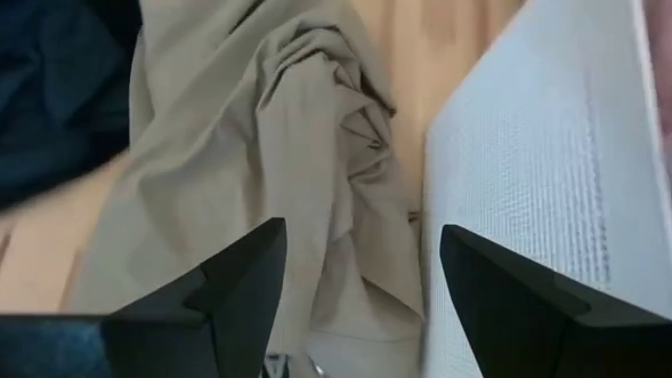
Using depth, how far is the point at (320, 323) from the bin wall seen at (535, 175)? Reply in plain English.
About 15.9 centimeters apart.
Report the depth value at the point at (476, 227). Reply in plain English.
Depth: 24.1 centimeters.
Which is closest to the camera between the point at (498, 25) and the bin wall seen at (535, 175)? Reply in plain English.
The bin wall seen at (535, 175) is closer to the camera.
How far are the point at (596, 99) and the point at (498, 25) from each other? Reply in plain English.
Somewhere around 31.6 centimeters.
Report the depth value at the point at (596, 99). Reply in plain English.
I'd say 15.4 centimeters.
